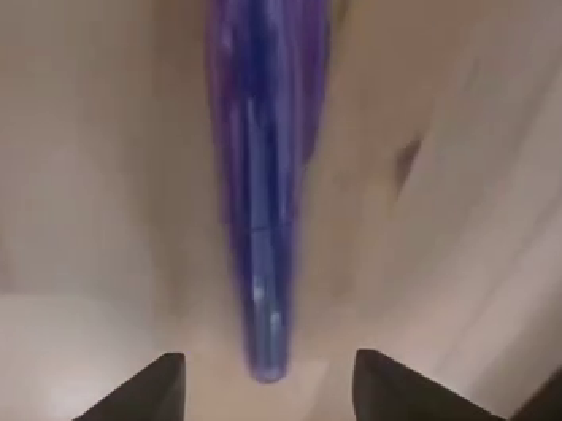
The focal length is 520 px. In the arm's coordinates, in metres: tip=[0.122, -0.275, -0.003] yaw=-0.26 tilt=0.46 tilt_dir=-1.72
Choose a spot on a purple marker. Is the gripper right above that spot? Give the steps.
Purple marker: pixel (264, 172)
Where the gripper would land: (269, 335)
Gap right in the image ≈ -0.003 m
Gap up in the image ≈ 0.043 m
Image right, in the arm's axes = (cos(yaw), sin(yaw)) = (cos(-0.26), sin(-0.26)) = (0.966, -0.257)
Image up, in the arm's axes = (-sin(yaw), cos(yaw)) = (0.257, 0.966)
Move = gap right × image right + gap up × image up = -0.003 × (0.966, -0.257) + 0.043 × (0.257, 0.966) = (0.008, 0.042) m
New position = tip + move = (0.122, -0.275) + (0.008, 0.042) = (0.130, -0.233) m
Length of the move = √(0.008² + 0.042²) = 0.043 m
Lined up (within 0.02 m)? 0.043 ≥ 0.02, so no
